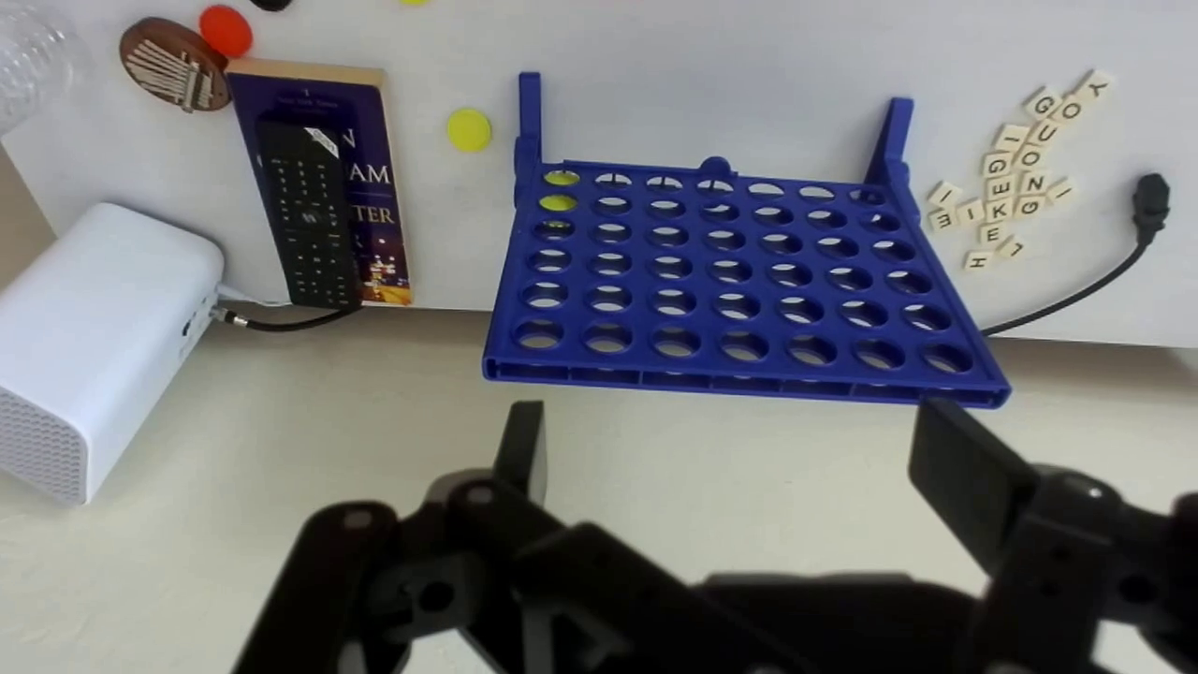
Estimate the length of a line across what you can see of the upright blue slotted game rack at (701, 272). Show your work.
Actual span: about 25.5 cm
Edge pixels: (513, 226), (935, 254)
Apparent span = sqrt((935 - 513)^2 + (254 - 226)^2) = 423 px
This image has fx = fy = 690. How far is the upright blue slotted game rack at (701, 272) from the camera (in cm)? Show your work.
Depth = focal length * actual span / apparent span = 690 * 25.5 / 423 = 41.6 cm
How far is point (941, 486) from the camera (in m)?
0.146
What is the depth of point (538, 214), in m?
0.427
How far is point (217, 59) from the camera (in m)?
0.466
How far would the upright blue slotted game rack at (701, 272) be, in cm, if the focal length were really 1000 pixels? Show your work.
Depth = focal length * actual span / apparent span = 1000 * 25.5 / 423 = 60.3 cm
